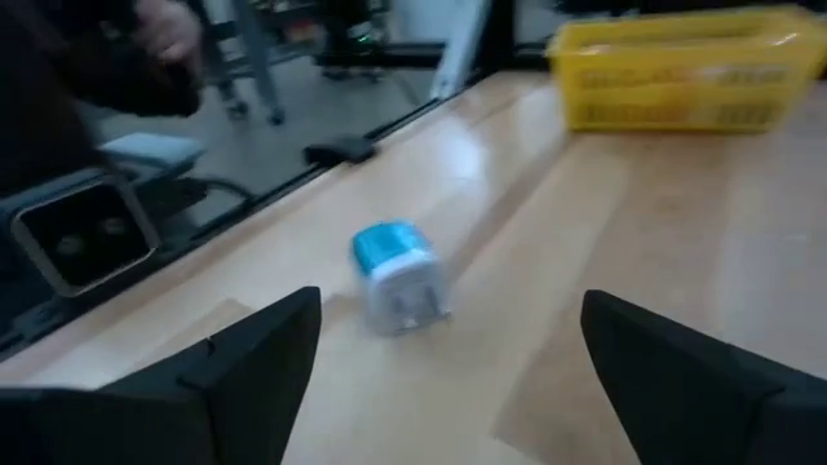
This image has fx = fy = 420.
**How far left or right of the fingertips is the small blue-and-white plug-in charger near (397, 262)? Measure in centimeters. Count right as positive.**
-1.7

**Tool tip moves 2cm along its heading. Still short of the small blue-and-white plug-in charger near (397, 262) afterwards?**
Yes.

